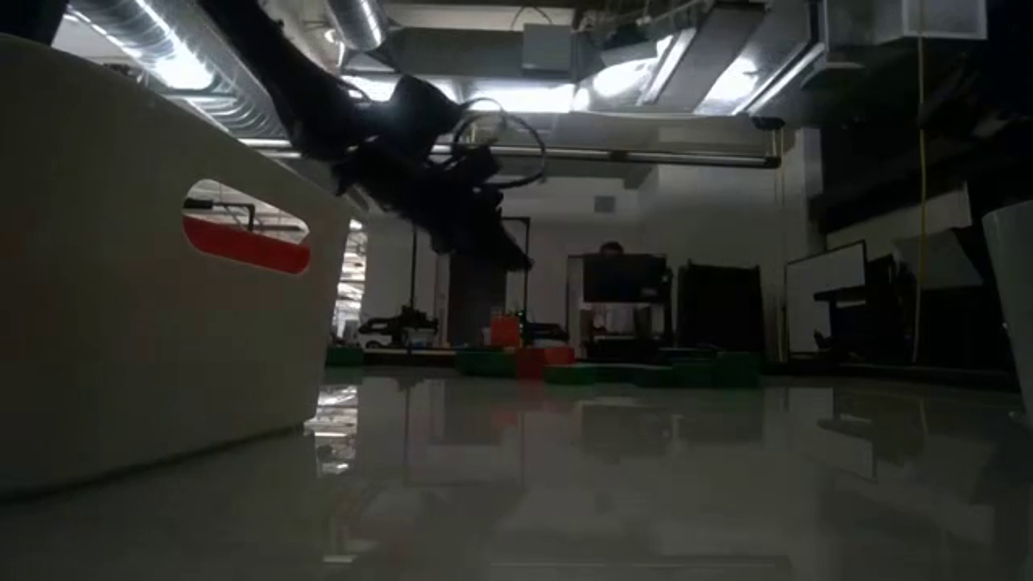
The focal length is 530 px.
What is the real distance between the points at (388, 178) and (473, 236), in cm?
11.6
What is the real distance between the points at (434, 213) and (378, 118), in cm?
10.5
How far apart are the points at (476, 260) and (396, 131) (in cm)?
16.2
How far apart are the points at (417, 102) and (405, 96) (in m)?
0.02
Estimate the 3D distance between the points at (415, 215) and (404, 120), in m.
0.10
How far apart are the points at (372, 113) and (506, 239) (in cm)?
17.9
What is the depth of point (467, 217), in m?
0.48
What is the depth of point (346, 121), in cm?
49.6
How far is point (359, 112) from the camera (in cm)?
50.3
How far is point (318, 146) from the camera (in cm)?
50.3
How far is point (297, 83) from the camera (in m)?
0.48
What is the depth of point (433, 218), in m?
0.54
